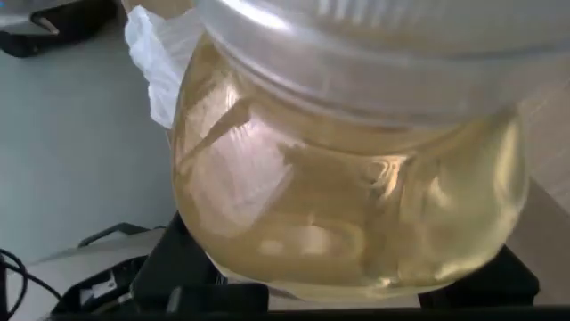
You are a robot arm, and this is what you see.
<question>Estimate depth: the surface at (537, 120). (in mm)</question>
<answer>394</answer>
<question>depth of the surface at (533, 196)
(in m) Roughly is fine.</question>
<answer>0.43</answer>
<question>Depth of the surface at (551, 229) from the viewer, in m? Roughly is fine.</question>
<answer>0.42</answer>
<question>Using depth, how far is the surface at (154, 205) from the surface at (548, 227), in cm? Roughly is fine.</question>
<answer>112</answer>
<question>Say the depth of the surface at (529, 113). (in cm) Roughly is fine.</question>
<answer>40</answer>
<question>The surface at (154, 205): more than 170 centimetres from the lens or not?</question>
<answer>nope</answer>
